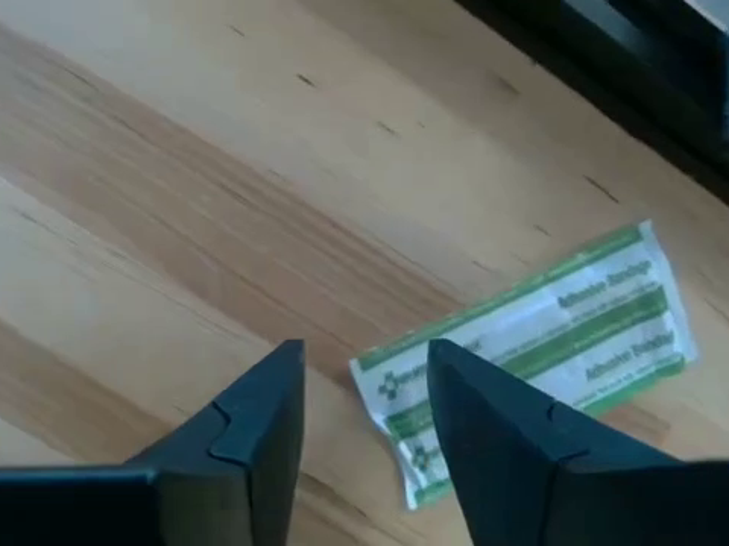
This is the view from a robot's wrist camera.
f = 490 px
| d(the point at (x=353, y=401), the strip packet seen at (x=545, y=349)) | 5.2 cm |
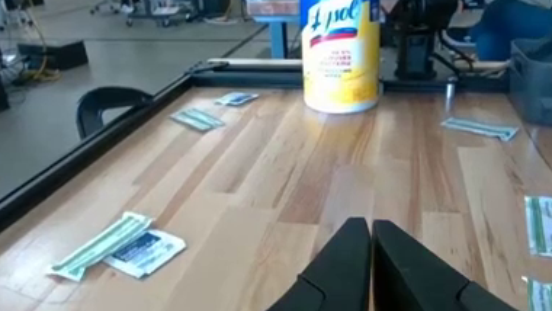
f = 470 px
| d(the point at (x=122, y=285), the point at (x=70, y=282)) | 4.2 cm |
